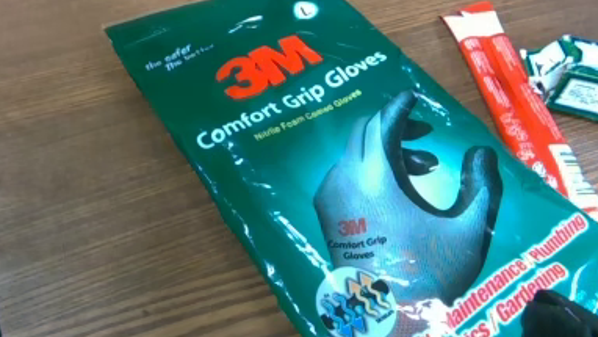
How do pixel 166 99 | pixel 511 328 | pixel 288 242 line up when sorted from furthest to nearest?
pixel 166 99 > pixel 288 242 > pixel 511 328

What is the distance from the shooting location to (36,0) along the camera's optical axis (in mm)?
329

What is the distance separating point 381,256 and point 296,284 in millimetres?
37

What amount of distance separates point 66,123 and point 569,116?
273mm

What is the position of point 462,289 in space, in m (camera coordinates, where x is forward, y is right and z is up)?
(0.205, 0.063, -0.047)

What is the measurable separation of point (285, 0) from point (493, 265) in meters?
0.19

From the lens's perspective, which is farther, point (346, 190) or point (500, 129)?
point (500, 129)

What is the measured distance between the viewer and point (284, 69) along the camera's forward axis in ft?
0.90

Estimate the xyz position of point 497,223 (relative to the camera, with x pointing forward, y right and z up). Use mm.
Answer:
(221, 83, -23)

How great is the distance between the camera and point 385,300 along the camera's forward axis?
0.20 meters

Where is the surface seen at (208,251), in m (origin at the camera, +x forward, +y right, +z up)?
(0.231, -0.041, -0.037)

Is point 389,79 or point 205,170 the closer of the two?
point 205,170

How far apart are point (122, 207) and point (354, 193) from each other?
0.11m

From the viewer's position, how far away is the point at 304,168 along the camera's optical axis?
240 mm

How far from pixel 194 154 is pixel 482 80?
0.16 m

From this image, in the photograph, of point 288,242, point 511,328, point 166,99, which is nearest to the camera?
point 511,328

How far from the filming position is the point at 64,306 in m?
0.21

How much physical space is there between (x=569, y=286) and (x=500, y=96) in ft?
0.37

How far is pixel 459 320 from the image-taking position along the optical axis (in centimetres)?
19.9

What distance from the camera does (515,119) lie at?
0.27 m

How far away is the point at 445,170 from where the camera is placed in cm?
24.0

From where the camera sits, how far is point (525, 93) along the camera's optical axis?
27.9 cm
